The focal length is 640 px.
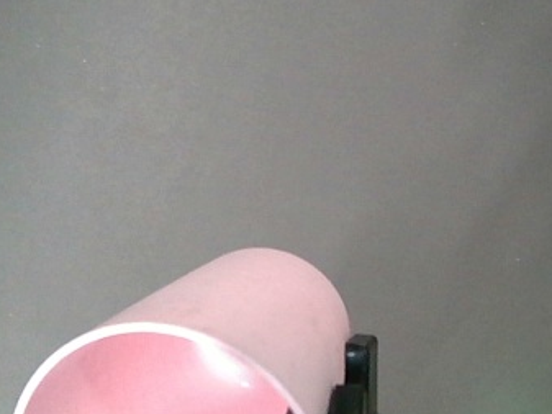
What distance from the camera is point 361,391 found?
0.155 meters

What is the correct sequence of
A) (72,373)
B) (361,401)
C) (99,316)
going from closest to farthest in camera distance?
(361,401) < (72,373) < (99,316)

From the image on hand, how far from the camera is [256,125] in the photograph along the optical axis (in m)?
0.559

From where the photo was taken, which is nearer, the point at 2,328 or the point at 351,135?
the point at 351,135

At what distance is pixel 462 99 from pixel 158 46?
257 mm

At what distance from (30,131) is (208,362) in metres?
0.433

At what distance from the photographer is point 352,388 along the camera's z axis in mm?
157

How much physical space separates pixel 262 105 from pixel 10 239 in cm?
28.8

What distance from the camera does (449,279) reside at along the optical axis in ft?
1.986

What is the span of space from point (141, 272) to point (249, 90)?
0.726 feet

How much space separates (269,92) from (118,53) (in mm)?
127

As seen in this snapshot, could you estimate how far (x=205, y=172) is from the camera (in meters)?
0.587

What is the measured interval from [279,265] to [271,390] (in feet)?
0.174

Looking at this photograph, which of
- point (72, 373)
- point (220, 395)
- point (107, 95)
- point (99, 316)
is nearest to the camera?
point (72, 373)

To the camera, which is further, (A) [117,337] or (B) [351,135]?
(B) [351,135]

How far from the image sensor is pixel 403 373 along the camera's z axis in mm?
669

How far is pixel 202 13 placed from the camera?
519mm

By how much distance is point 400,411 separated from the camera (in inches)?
27.38

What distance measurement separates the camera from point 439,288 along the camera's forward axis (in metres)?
0.613

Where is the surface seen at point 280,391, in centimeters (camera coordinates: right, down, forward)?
(0.1, 4.0, 13.8)

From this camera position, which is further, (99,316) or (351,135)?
(99,316)

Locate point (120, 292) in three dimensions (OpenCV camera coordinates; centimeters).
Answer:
(-15.4, 8.6, 66.1)

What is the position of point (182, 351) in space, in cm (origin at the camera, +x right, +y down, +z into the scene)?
(-3.0, 4.8, 21.5)
